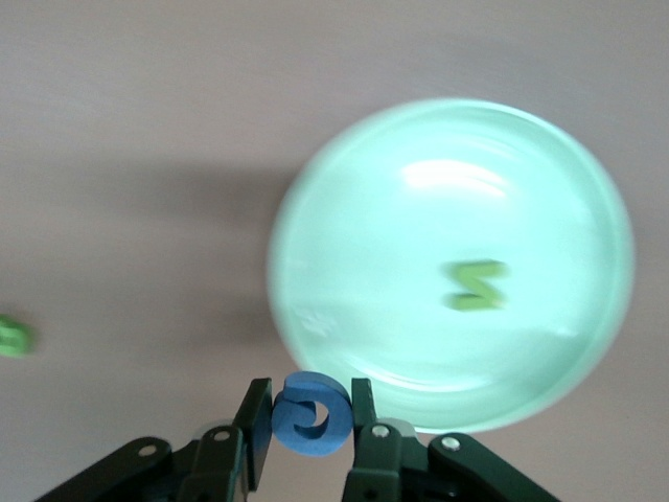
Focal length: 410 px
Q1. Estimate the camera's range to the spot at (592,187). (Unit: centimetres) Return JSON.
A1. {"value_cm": 21.8}

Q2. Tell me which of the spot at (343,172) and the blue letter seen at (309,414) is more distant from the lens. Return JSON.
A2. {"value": "spot at (343,172)"}

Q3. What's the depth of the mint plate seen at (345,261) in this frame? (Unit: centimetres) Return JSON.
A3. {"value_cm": 25.0}

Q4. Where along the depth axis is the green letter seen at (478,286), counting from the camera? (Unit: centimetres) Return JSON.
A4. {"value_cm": 24.4}

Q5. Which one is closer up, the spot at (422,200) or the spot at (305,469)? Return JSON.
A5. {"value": "spot at (422,200)"}

